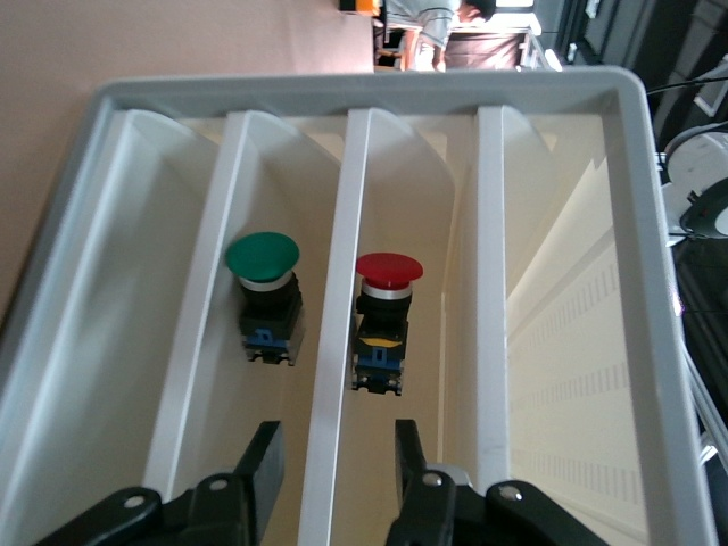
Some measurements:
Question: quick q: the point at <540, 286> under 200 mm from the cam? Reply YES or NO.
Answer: NO

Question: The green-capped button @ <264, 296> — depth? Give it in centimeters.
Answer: About 23.8 cm

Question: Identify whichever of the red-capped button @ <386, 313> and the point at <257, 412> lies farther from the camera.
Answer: The point at <257, 412>

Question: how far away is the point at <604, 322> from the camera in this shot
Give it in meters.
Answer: About 0.229 m

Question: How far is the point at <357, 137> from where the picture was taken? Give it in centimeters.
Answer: About 22.6 cm

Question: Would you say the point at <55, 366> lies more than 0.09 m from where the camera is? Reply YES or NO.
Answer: YES

